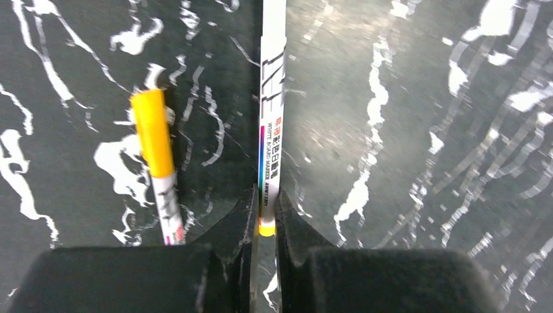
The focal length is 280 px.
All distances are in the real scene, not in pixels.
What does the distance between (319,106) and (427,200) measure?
0.089m

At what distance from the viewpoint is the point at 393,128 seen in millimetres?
143

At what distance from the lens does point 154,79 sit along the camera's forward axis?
0.409ft

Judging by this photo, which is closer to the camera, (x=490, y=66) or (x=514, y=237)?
(x=490, y=66)

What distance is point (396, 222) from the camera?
171 mm

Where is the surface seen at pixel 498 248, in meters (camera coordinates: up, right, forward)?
(-0.060, 0.153, 0.187)

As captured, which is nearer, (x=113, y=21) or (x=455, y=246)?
(x=113, y=21)

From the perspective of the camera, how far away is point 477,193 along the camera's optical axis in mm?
165

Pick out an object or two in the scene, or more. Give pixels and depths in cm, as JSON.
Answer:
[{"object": "white pen", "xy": [272, 98], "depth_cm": 11.7}, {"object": "yellow cap", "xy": [151, 130], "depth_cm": 12.4}]

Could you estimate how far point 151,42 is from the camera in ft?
0.386

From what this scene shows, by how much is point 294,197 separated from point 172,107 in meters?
0.079

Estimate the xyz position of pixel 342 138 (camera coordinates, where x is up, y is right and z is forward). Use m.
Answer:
(0.010, 0.036, 0.143)

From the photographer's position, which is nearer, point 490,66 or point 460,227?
point 490,66

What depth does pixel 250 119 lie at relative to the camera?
5.34 inches

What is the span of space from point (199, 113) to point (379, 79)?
0.281 feet

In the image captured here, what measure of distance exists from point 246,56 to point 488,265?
0.699 feet

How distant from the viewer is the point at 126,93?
0.126 m

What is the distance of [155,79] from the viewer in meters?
0.125
